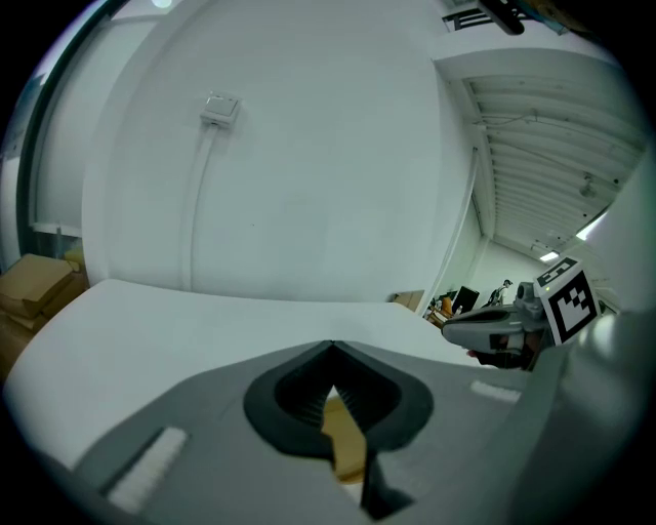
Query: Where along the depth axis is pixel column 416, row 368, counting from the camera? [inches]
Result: 2.4 in.
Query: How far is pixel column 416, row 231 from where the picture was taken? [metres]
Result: 0.868 m.
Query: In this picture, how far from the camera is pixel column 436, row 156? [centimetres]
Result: 72.5 cm.
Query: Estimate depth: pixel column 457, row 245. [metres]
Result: 1.980 m.
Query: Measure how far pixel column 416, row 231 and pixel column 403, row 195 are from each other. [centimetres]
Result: 28.5 cm.
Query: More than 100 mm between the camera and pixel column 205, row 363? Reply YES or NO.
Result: YES.
